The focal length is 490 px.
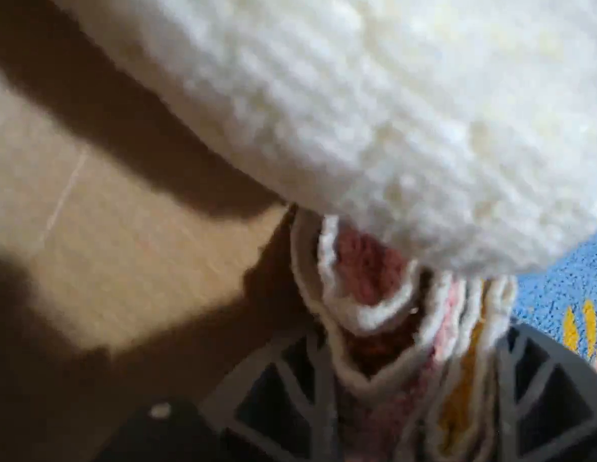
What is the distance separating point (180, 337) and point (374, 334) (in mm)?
35

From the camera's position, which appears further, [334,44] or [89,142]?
[89,142]

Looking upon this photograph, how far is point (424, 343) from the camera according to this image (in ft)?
0.298

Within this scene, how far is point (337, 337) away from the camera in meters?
0.100

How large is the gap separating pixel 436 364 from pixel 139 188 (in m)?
0.061

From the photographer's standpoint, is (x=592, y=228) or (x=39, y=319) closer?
(x=592, y=228)

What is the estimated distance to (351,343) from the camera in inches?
3.92

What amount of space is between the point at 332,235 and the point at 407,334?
2.4cm

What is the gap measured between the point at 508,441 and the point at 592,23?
66 millimetres

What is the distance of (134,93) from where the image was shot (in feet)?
0.263

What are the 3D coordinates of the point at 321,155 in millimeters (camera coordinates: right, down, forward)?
(2, -6, 41)

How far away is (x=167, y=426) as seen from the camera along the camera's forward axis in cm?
8.1

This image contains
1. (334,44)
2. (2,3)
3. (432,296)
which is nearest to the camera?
(334,44)

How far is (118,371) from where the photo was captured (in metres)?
0.087

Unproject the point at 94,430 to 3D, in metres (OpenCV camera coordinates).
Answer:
(-0.034, 0.033, 0.085)

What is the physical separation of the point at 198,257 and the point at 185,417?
2.8cm

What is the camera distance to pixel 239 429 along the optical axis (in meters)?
0.082

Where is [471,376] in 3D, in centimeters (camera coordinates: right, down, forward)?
(3.2, 2.9, 9.3)

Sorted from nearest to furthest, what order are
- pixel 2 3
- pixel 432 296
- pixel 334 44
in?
1. pixel 334 44
2. pixel 2 3
3. pixel 432 296

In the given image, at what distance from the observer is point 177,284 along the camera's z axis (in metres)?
0.094

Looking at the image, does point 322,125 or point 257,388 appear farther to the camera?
point 257,388

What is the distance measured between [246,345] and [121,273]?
34mm

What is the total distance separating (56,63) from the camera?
0.070 metres
